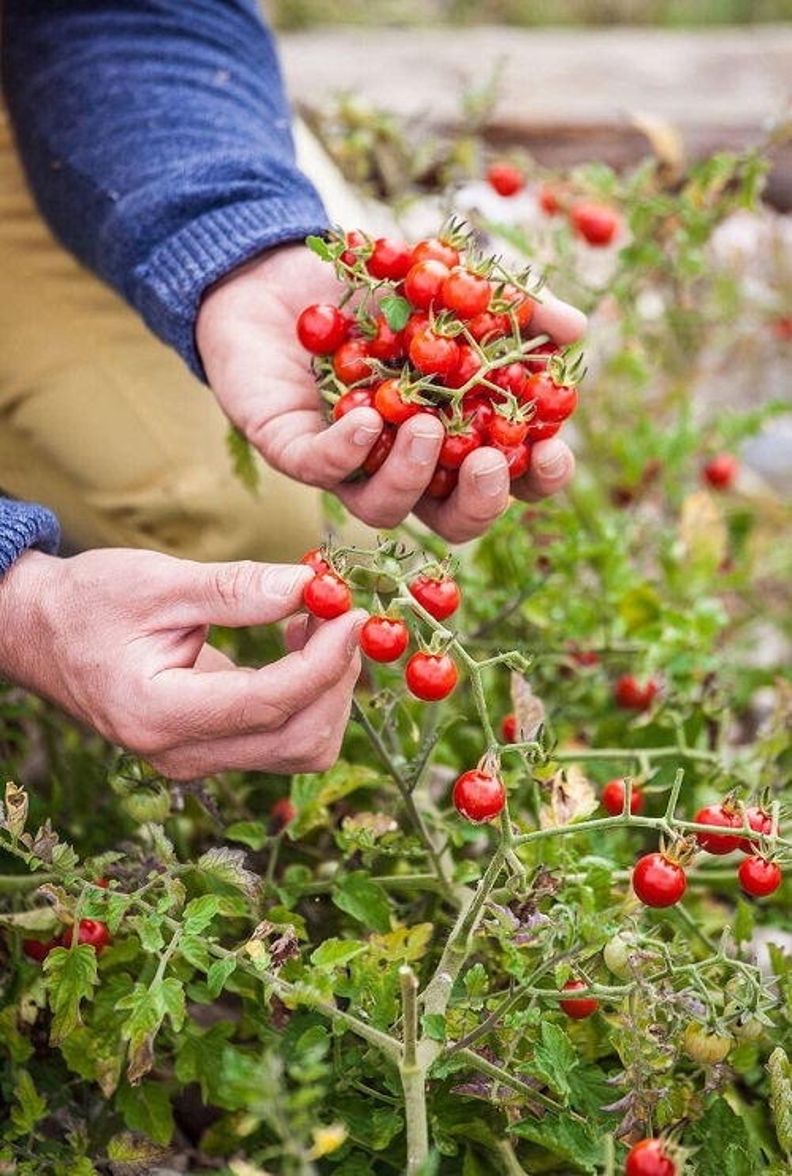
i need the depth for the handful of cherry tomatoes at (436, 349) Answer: roughly 717 mm
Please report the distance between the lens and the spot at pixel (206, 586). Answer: roughly 697 mm
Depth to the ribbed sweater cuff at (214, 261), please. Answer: roughly 849 mm
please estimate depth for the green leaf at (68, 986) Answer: roughly 677 mm
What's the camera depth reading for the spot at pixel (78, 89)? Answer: roughly 957 mm
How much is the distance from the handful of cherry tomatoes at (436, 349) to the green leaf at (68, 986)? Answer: roughly 278 mm
